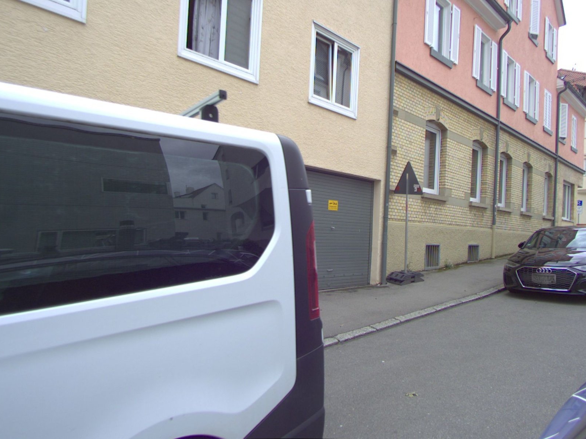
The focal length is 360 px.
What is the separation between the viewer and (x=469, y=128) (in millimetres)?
11301

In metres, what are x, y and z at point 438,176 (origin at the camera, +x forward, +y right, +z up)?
(10.68, 4.28, 1.23)

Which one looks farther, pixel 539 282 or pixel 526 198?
pixel 526 198

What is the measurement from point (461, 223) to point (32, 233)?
11685 millimetres

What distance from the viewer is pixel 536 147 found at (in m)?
15.3

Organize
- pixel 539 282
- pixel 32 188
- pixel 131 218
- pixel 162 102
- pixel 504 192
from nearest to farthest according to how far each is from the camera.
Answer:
pixel 32 188 → pixel 131 218 → pixel 162 102 → pixel 539 282 → pixel 504 192

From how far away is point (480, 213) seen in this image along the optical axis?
1199 cm

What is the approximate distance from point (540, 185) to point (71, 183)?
1862 cm

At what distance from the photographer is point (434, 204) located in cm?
1012

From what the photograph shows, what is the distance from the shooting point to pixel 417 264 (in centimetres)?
946

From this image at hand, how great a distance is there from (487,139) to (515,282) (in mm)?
6164

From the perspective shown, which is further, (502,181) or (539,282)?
(502,181)

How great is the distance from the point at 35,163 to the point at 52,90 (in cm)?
22

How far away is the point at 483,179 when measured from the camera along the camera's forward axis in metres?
12.5

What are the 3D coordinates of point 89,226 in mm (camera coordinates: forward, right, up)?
(1161, -650, -21)

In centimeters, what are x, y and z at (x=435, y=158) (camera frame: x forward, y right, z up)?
(1075, 423, 174)

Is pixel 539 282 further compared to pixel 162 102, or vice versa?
pixel 539 282

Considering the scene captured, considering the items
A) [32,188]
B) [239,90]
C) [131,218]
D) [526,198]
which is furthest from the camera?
[526,198]

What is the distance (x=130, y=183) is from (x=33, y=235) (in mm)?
319

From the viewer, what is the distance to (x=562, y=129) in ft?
57.4

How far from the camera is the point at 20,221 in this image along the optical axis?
3.43ft

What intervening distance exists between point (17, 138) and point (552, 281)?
8357 millimetres

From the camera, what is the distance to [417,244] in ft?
31.0
